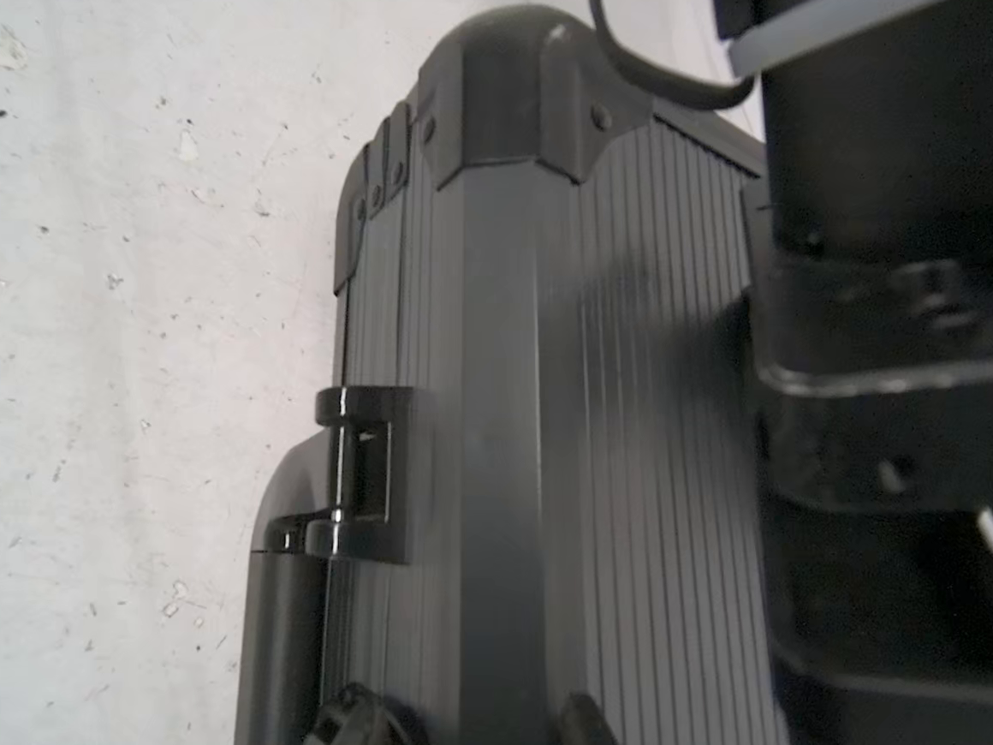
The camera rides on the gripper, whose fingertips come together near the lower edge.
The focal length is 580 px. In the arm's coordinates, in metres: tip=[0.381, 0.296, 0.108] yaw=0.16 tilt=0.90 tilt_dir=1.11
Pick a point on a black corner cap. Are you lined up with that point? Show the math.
Black corner cap: pixel (517, 98)
Spot straight below the gripper: (507, 738)
Offset right in the picture ≈ 0.000 m
Offset up in the picture ≈ 0.112 m
Picture right, in the arm's axes = (cos(yaw), sin(yaw)) = (cos(0.16), sin(0.16)) = (0.987, 0.159)
Picture up, in the arm's axes = (-sin(yaw), cos(yaw)) = (-0.159, 0.987)
Move = offset right * picture right + offset up * picture up = 0.000 * (0.987, 0.159) + 0.112 * (-0.159, 0.987) = (-0.018, 0.111) m
Goal = tip + move = (0.381, 0.296) + (-0.018, 0.111) = (0.363, 0.407) m
Distance to move = sqrt((-0.018)^2 + 0.111^2) = 0.112 m
Lined up (within 0.02 m)? 0.112 >= 0.02, so no
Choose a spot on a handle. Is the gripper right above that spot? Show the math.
Handle: pixel (287, 649)
Spot straight below the gripper: (507, 738)
Offset right in the picture ≈ -0.017 m
Offset up in the picture ≈ 0.007 m
Picture right, in the arm's axes = (cos(yaw), sin(yaw)) = (cos(0.16), sin(0.16)) = (0.987, 0.159)
Picture up, in the arm's axes = (-sin(yaw), cos(yaw)) = (-0.159, 0.987)
Move = offset right * picture right + offset up * picture up = -0.017 * (0.987, 0.159) + 0.007 * (-0.159, 0.987) = (-0.018, 0.004) m
Goal = tip + move = (0.381, 0.296) + (-0.018, 0.004) = (0.363, 0.300) m
Distance to move = sqrt((-0.018)^2 + 0.004^2) = 0.018 m
Lined up (within 0.02 m)? 0.018 < 0.02, so yes
